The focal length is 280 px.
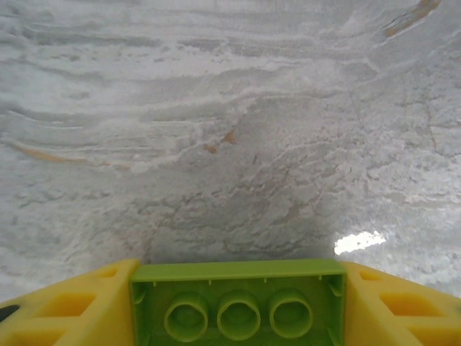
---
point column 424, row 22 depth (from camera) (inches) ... 3.9
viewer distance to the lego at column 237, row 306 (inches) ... 3.4
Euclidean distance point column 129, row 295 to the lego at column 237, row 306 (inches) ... 1.3
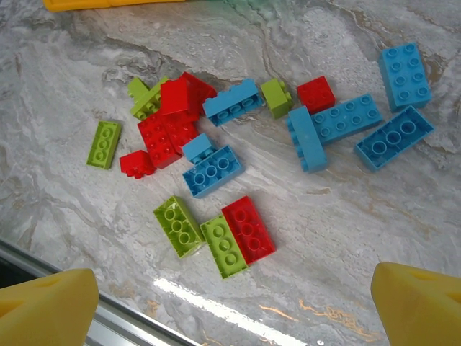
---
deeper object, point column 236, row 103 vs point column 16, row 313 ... point column 236, row 103
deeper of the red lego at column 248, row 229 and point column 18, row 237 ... point column 18, row 237
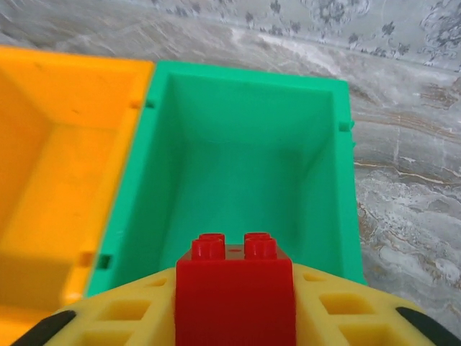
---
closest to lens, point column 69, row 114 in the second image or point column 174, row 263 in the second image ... point column 174, row 263 in the second image
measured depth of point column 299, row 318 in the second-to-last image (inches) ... 11.0
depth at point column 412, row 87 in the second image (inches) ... 10.7
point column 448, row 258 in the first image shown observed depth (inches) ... 4.2
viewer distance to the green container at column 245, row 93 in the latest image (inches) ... 7.1
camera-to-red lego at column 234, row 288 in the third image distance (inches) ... 2.8
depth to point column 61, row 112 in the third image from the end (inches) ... 3.7
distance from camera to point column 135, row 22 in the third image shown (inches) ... 12.1
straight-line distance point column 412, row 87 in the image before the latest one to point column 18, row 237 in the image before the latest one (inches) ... 20.9
